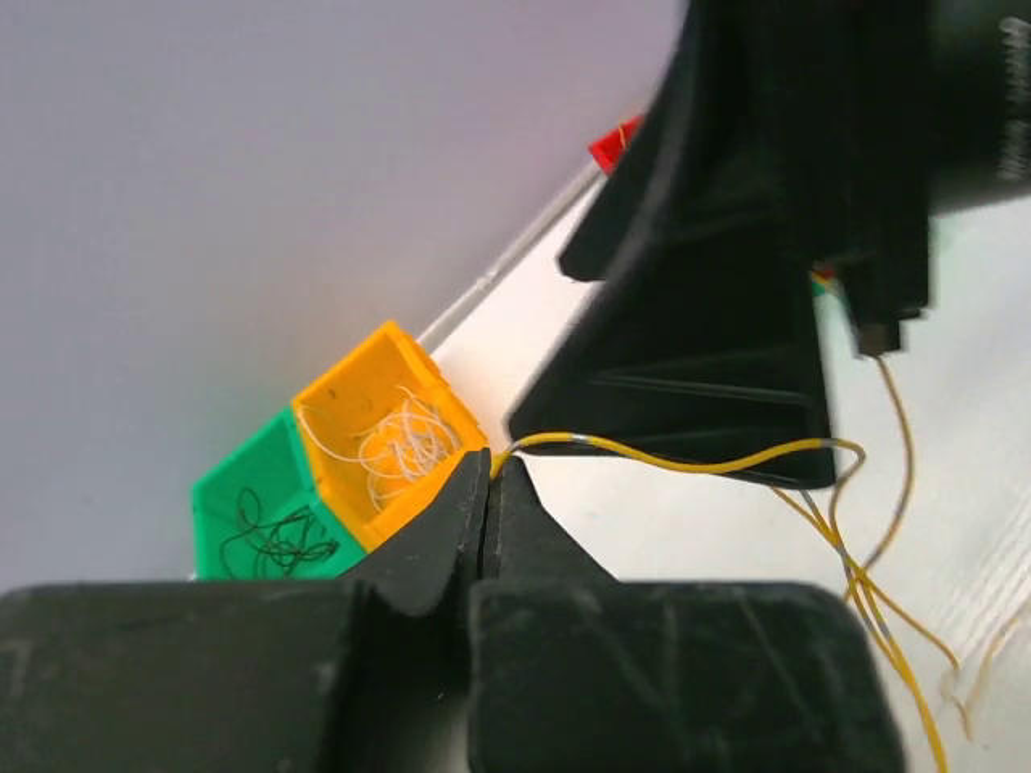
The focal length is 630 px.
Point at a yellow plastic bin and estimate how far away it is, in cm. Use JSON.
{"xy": [360, 393], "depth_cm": 58.4}
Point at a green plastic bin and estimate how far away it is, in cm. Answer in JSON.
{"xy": [263, 524], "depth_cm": 58.7}
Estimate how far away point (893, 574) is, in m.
0.322
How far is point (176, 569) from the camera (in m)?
0.630
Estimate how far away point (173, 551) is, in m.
0.620
